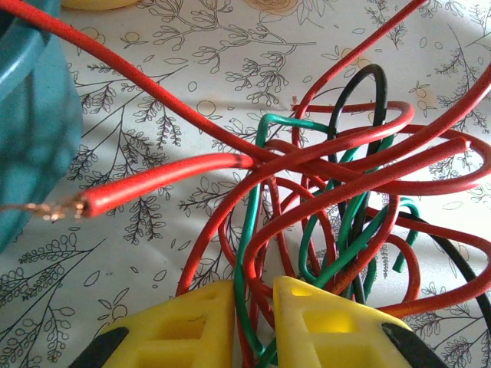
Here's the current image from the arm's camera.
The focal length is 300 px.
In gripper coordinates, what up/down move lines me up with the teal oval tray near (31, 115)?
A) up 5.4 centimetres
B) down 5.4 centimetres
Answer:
A)
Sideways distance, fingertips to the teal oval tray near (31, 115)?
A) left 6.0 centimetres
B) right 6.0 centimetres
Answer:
A)
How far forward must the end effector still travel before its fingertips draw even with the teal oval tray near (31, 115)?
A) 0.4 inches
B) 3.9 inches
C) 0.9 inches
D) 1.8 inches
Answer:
A)
